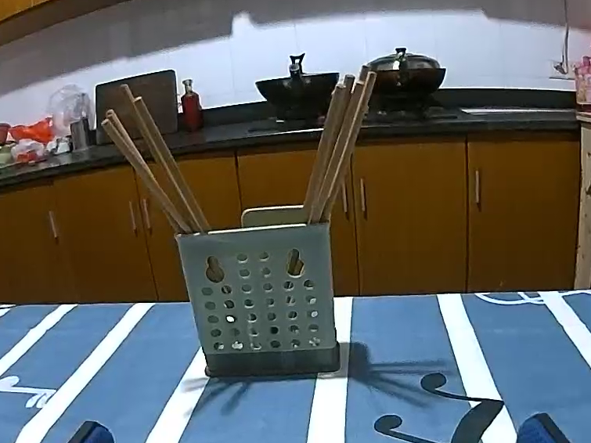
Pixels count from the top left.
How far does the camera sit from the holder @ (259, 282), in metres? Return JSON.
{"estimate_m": 0.41}
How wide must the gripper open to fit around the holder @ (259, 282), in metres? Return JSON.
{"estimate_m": 0.13}
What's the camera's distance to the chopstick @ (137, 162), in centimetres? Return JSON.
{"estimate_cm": 37}
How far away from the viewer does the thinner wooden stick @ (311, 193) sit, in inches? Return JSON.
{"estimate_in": 15}
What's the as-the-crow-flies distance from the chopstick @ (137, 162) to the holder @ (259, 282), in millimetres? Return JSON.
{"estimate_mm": 146}
